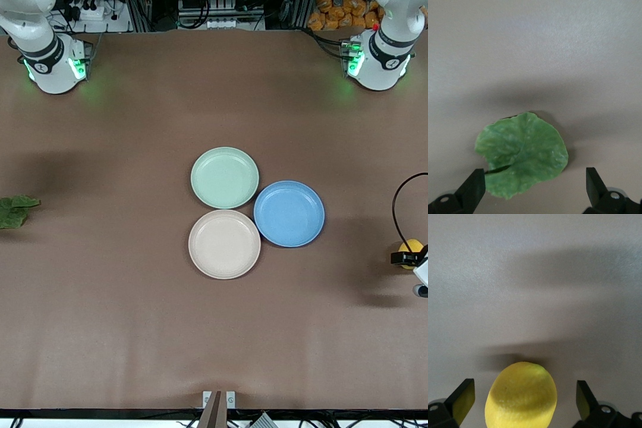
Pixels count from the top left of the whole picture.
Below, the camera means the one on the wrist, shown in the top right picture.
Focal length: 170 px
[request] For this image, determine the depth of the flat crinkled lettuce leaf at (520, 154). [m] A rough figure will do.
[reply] 0.24m or so.
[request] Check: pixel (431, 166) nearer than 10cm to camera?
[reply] no
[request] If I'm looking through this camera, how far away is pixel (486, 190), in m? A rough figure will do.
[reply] Roughly 0.24m.
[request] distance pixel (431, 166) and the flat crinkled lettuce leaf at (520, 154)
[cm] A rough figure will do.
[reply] Close to 13cm.
